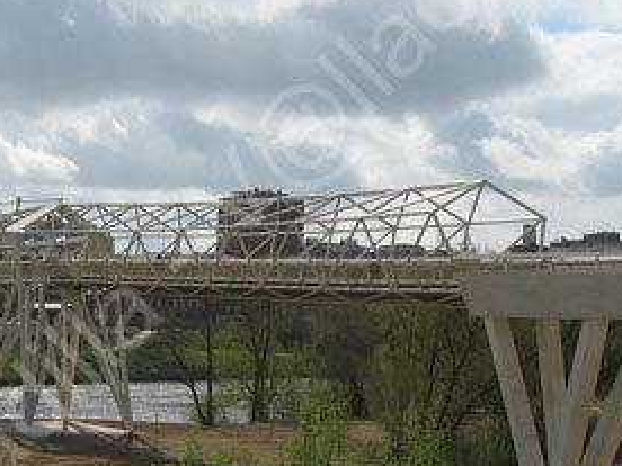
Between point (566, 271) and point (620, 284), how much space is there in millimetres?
2324

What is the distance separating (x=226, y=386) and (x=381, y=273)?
30.5m

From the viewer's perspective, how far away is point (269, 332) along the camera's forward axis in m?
68.0

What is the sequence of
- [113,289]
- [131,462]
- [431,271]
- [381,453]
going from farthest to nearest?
[113,289]
[131,462]
[431,271]
[381,453]

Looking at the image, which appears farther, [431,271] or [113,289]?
[113,289]

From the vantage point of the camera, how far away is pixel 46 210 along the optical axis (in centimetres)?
6354

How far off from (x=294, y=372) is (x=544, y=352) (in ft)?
119

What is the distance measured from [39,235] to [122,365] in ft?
31.6

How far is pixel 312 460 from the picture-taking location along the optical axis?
92.7ft

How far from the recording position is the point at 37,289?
197 ft

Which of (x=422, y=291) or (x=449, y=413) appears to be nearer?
(x=422, y=291)

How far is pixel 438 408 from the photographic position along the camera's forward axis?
171 ft

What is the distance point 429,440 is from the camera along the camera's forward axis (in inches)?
1290

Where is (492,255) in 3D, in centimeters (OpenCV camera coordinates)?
(532, 67, 3646)

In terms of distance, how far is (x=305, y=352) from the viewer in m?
72.2

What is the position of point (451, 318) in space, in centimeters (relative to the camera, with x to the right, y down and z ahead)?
(579, 355, 5101)

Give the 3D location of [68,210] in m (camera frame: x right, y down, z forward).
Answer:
(-13.10, -1.21, 65.41)

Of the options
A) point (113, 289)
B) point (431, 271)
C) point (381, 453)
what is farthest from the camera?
point (113, 289)

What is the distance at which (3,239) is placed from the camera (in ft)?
199

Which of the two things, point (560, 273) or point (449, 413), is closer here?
point (560, 273)

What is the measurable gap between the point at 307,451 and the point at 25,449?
26.1m

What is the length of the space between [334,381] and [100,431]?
1720cm

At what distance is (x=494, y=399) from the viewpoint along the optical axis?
168 ft
